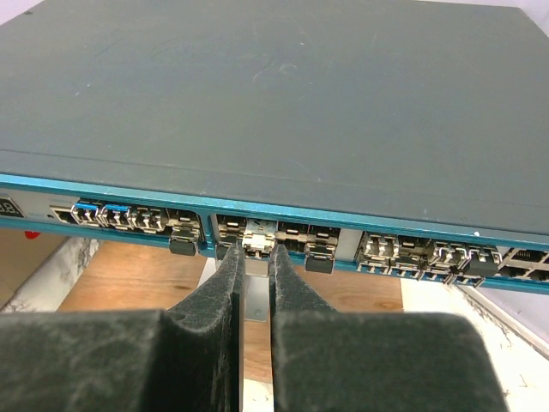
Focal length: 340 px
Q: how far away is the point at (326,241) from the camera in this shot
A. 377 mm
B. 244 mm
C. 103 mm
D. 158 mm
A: D.
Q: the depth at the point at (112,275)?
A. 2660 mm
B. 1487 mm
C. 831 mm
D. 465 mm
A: D.
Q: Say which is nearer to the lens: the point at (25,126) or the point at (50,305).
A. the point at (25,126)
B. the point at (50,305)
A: A.
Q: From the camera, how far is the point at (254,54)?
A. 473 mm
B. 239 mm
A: B.
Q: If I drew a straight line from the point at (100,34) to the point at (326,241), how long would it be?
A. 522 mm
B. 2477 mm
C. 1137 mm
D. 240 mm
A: D.
